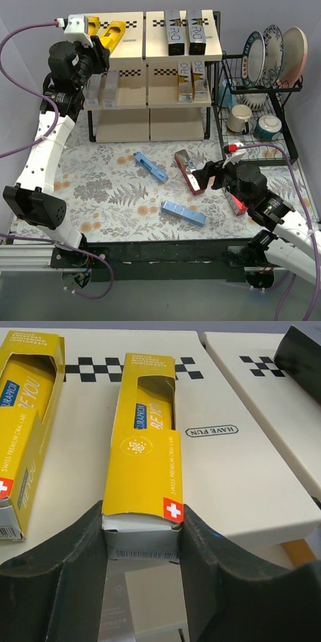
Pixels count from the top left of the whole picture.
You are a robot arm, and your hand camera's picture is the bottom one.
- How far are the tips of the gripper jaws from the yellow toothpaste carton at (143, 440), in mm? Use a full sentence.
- The yellow toothpaste carton at (143, 440) is located 34 millimetres from the end effector's fingertips.
